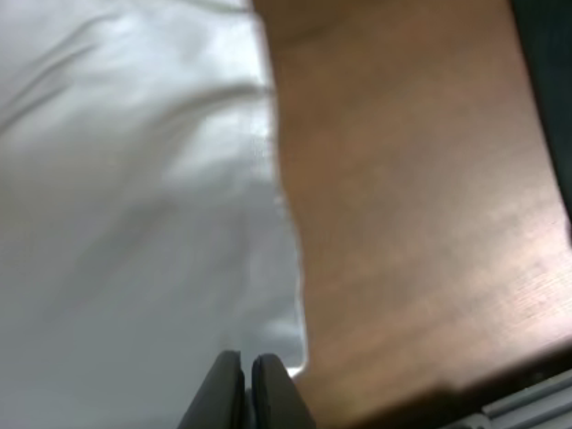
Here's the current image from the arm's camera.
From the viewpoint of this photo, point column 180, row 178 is 35.5 cm away.
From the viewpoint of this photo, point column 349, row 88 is 34.8 cm away.
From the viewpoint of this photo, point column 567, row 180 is 35.5 cm away.
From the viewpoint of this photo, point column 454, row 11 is 33.7 cm away.
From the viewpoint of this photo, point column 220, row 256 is 36.5 cm away.
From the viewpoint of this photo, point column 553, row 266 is 37.0 cm away.
